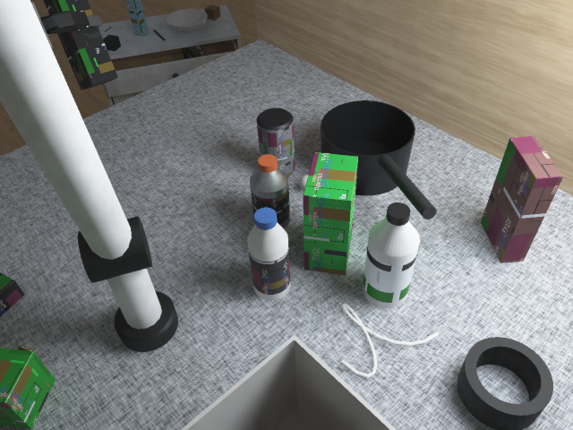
As seen in the photo, which lies farther from the camera: the pot seen at (375, 137) or the point at (367, 236)?
The pot seen at (375, 137).

depth check: the point at (472, 202) beyond the box seen at (329, 212)?
Yes.

nearer the camera? the point at (110, 248) or the point at (253, 253)
The point at (110, 248).

Where along the depth axis is the bottle seen at (390, 258), counting from the camera? [cm]
66.9 cm.

How far is the point at (15, 407) located from the bottle seen at (390, 258)? [cm]
50.1 cm.

Depth reading at the point at (15, 407)? [cm]
60.7 cm.

is the point at (380, 150) more distant from the lens than the point at (96, 242)
Yes.

